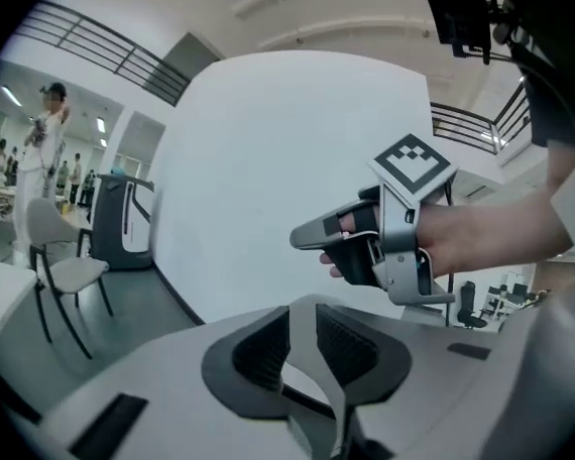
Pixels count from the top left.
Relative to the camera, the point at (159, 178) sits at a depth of 1.77 m.
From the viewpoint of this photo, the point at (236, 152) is 0.99 m away.
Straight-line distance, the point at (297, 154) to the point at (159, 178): 2.17 m.
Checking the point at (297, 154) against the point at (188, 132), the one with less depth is the point at (297, 154).
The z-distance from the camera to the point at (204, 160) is 1.20 m.
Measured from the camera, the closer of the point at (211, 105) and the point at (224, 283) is the point at (224, 283).
